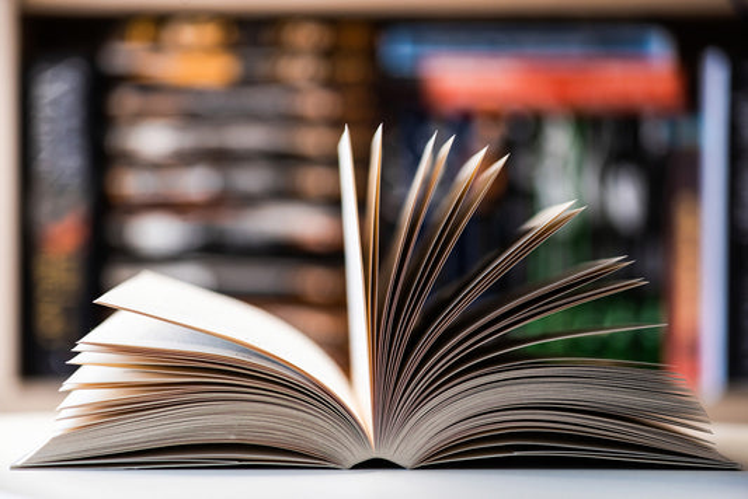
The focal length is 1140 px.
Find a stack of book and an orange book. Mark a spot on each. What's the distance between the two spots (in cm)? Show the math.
Stack of book: pixel (236, 157), depth ≈ 76.7 cm
Orange book: pixel (550, 83), depth ≈ 77.7 cm
Offset across the image ≈ 22.0 cm
Depth offset = 77.7 - 76.7 = 1.0 cm
Distance = √(offset across the image² + depth offset²) = √(22.0² + 1.0²) = 22.0 cm
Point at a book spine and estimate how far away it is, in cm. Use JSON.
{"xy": [713, 220], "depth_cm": 73.5}
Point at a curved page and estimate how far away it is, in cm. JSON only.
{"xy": [230, 325], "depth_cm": 44.3}
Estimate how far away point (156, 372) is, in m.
0.428
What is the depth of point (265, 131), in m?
0.769
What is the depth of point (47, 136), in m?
0.718
